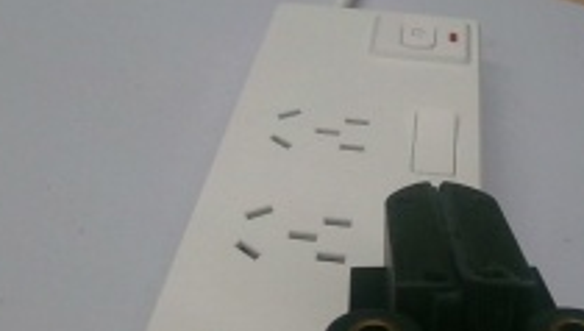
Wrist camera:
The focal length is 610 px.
Operator: How far away from the viewer does the spot at (521,87) sit? A rough figure will do.
Robot: ~253 mm
Operator: I want to know how far the spot at (496,254) is from the camera. A rough figure will do.
Robot: ~78 mm
Operator: Tell me how far into the scene the spot at (465,287) sits, measured from the camera. A rough figure will do.
Robot: ~73 mm
Operator: How far from the camera would you say the spot at (118,65) is? A rough figure will do.
Robot: ~275 mm
Operator: In three-dimensional space, how far apart are the spot at (9,243) and the spot at (521,87)? A rough figure will do.
Robot: ~205 mm
Operator: At what distance from the camera does the spot at (51,212) appear? A rough figure will do.
Robot: ~218 mm
Operator: which one closer to camera, the spot at (9,243) or the spot at (65,132)?
Robot: the spot at (9,243)
